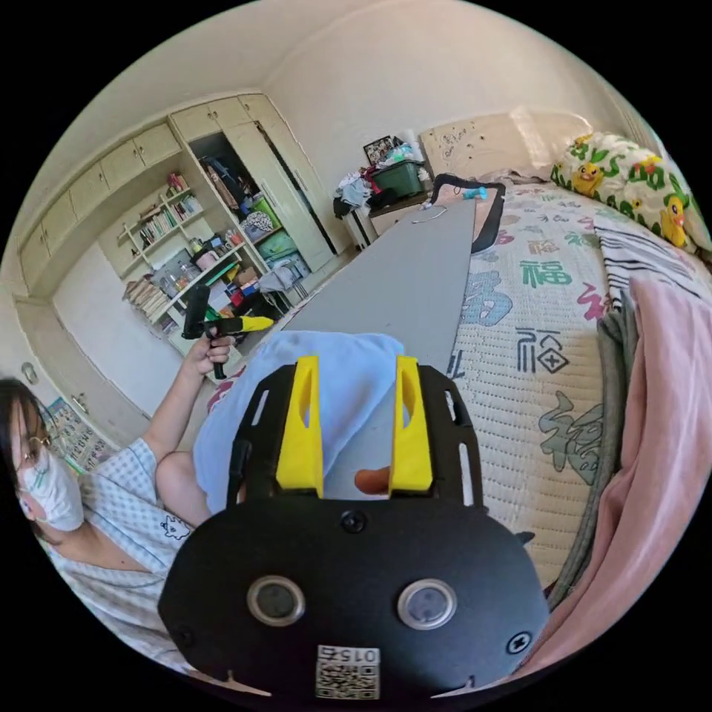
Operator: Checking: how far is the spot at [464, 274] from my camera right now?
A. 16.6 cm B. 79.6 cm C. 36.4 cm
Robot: C
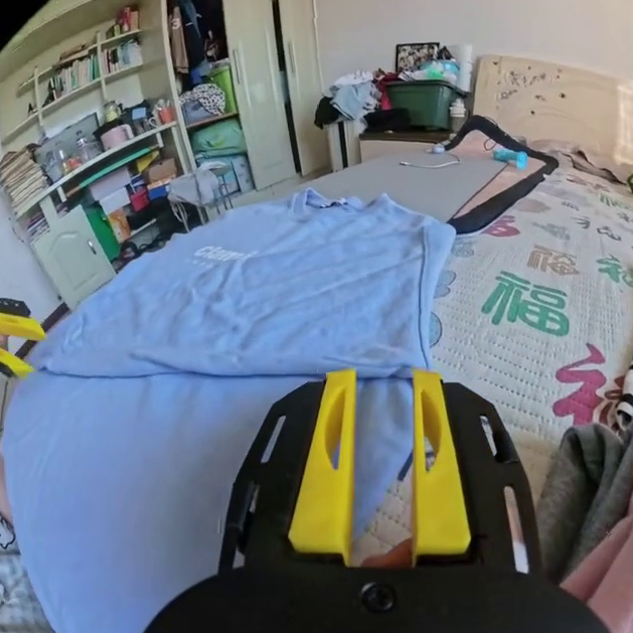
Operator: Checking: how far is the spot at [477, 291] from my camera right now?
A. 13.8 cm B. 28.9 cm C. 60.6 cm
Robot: B
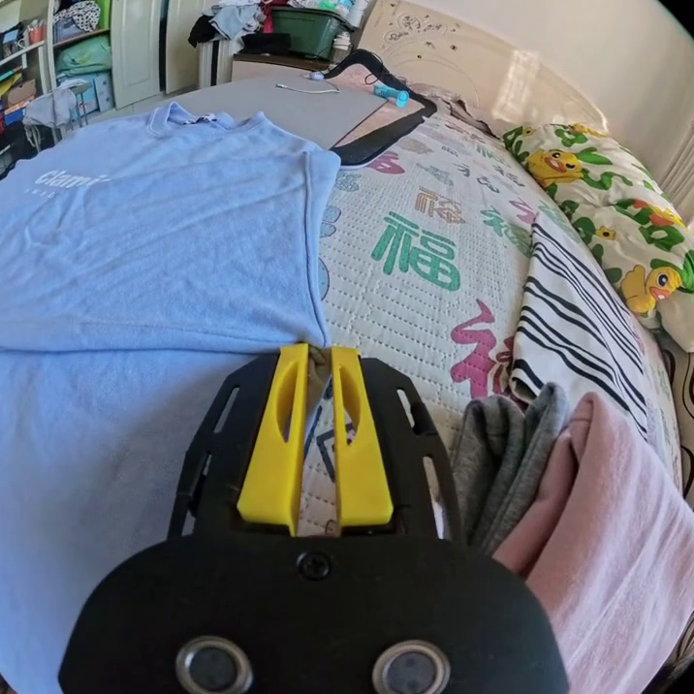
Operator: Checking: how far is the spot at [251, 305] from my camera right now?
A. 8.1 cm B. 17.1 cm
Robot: B
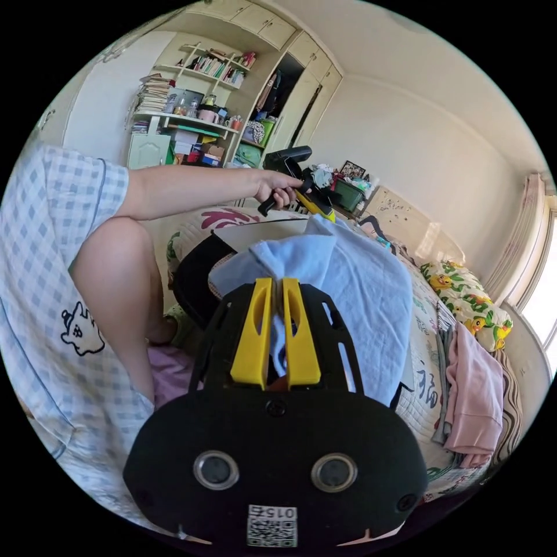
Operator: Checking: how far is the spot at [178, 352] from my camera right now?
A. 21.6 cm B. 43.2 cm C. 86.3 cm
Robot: B
